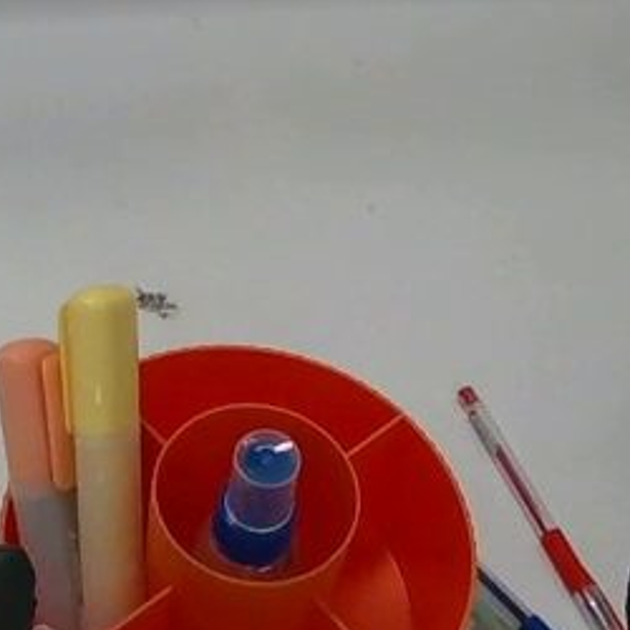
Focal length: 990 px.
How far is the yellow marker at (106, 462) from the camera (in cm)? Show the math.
Real size ~ 1.9 cm
Opposite edges: (75, 465), (141, 460)
Size in pixels = sqrt((141 - 75)**2 + (465 - 460)**2) = 66 px
Depth = focal length * real size / size in pixels = 990 * 1.9 / 66 = 28.5 cm
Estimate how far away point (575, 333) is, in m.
0.52
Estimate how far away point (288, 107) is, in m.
0.57
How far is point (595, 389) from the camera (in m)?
0.50
